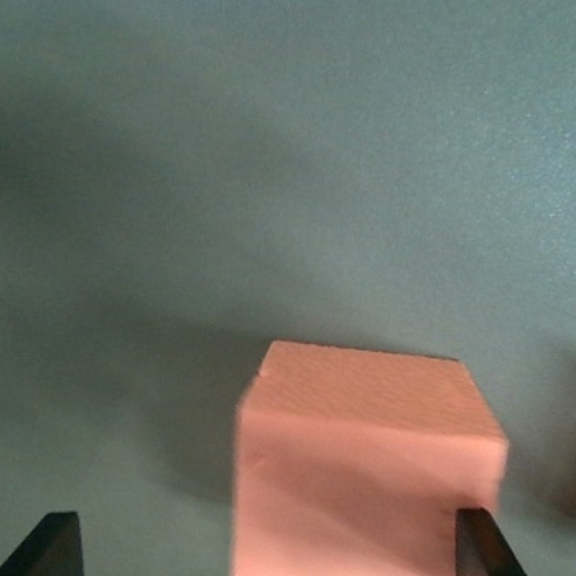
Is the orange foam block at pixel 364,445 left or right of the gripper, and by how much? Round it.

2 cm right.

